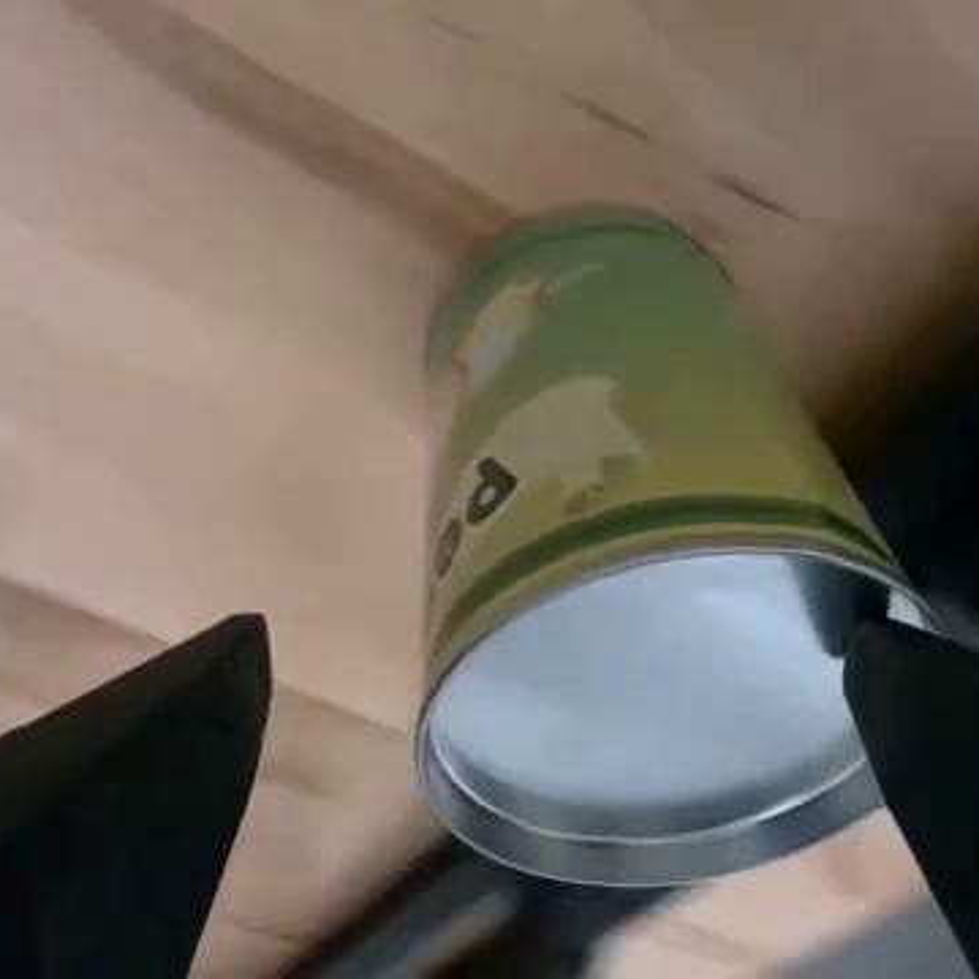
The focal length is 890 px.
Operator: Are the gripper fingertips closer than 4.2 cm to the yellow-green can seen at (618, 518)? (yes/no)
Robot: Yes
